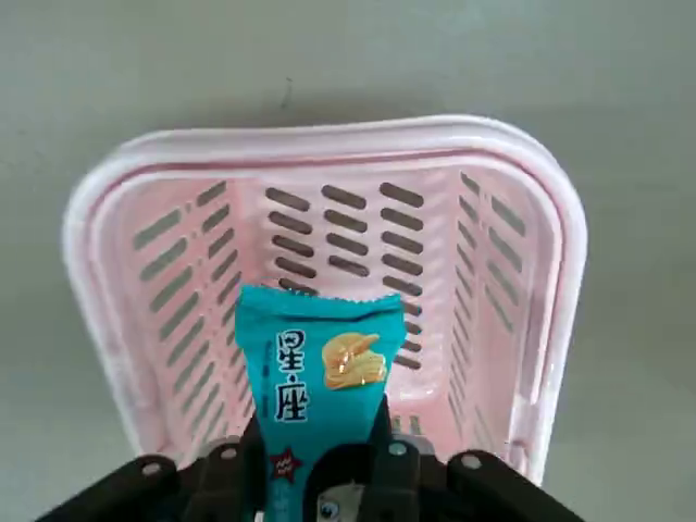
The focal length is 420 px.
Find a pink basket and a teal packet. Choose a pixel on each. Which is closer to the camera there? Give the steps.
Pink basket: pixel (452, 212), depth: about 29.0 cm
Teal packet: pixel (320, 353), depth: about 13.1 cm
Depths: 13.1 < 29.0
Answer: teal packet
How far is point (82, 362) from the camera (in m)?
0.38
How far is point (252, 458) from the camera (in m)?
0.11
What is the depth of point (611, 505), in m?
0.42
